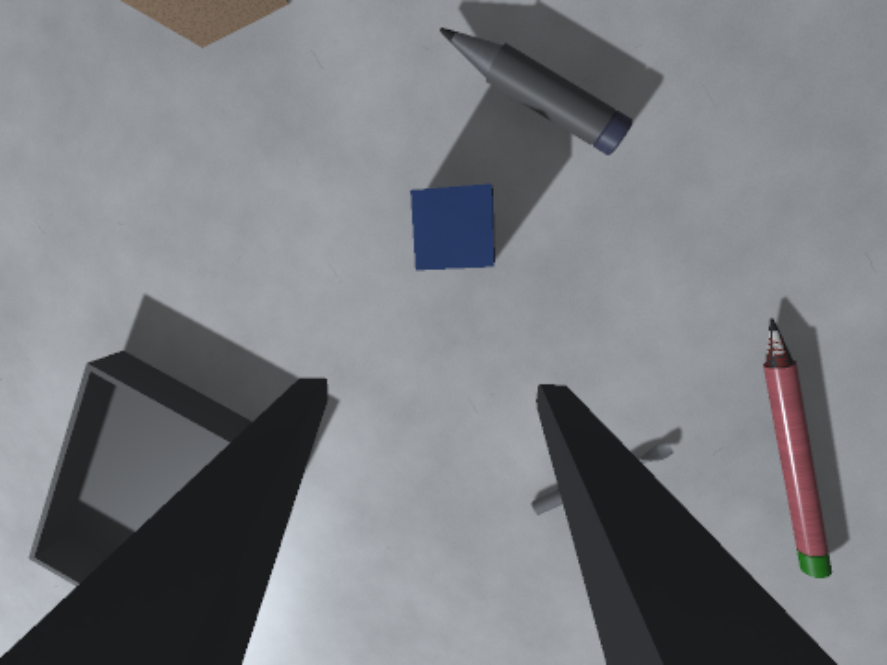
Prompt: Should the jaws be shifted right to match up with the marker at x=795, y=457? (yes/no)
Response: Yes.

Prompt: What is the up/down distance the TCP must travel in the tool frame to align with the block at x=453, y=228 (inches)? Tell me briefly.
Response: A correction of 0.7 inches up.

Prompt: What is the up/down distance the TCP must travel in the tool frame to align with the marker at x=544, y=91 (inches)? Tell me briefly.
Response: 2.8 inches up in the wrist view.

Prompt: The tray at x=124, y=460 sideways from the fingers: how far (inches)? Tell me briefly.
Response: Close to 7.8 inches left.

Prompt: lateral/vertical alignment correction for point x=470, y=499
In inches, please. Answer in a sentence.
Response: Translate 0.9 inches right and 5.5 inches down.

